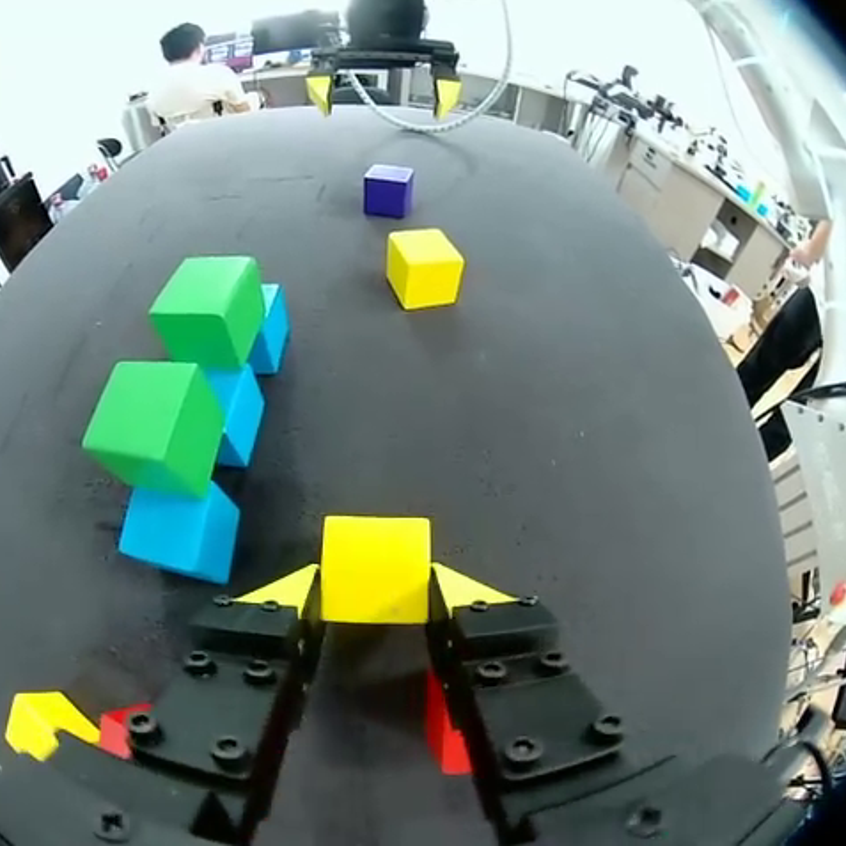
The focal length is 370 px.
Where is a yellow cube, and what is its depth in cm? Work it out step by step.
Location: (375, 557)
Edge pixels: (321, 570), (430, 570)
Size in the image = 430 - 321 = 109 px
Real size ≈ 3.1 cm
Depth = focal length · real size / size in the image = 370 · 3.1 / 109 = 10.5 cm
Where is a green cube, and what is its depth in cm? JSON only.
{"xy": [208, 313], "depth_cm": 10.3}
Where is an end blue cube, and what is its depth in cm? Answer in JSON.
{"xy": [385, 181], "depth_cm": 21.3}
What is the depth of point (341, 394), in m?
0.162
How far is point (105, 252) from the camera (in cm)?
22.7
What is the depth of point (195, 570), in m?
0.095
